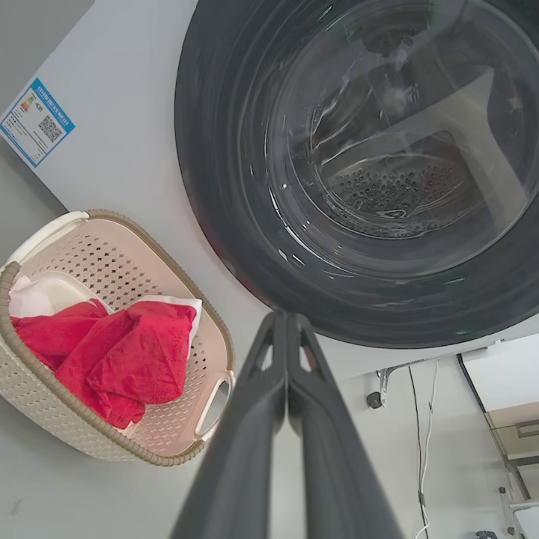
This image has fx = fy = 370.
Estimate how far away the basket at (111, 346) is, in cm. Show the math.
True size ≈ 23.8 cm
Opposite edges: (44, 427), (178, 267)
Size in the image = √((178 - 44)² + (427 - 267)²) = 209 px
Depth = focal length · true size / size in the image = 370 · 23.8 / 209 = 42.1 cm
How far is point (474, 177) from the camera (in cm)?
39.2
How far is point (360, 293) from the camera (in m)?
0.464
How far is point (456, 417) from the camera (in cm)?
257.8
